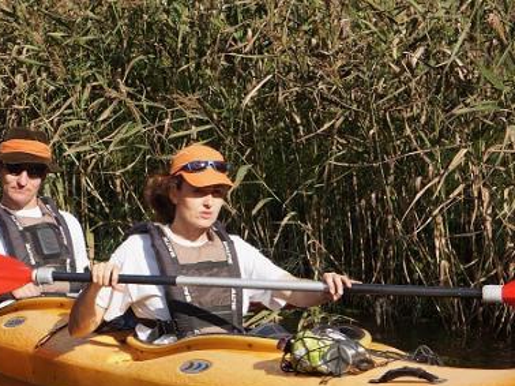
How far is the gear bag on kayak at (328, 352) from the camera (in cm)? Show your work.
Edges: (281, 360), (374, 360)
Physical span ≈ 31.8 cm
Span in pixels = 374 − 281 = 93 px
Focal length ≈ 2640 px
Distance = focal length × physical span ÷ span in pixels = 2640 × 31.8 ÷ 93 = 902.7 cm
